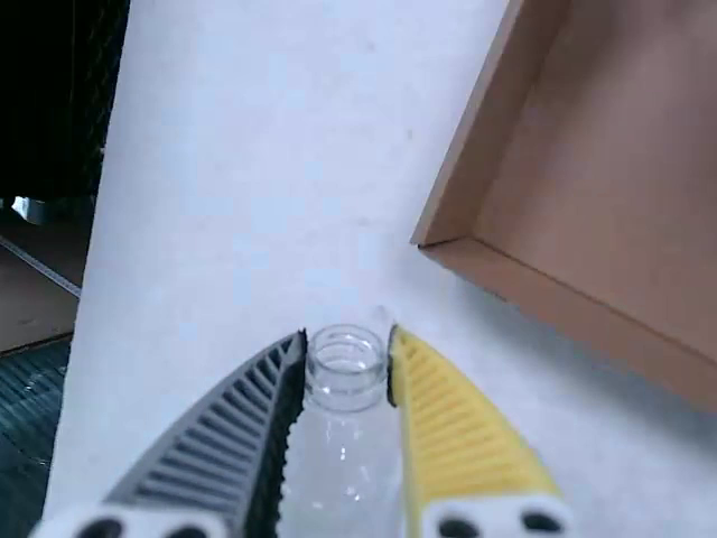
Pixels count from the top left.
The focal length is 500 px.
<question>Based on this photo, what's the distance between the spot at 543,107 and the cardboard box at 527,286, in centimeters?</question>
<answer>7.1 cm</answer>
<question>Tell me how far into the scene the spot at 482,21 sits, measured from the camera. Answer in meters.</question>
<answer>Maybe 0.205 m.</answer>
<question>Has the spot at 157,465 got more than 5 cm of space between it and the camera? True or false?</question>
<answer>true</answer>
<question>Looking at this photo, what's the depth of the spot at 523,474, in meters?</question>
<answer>Around 0.087 m.</answer>
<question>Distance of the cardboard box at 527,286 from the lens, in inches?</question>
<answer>About 7.1 in.</answer>
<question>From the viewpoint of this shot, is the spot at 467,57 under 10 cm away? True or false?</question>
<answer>false</answer>
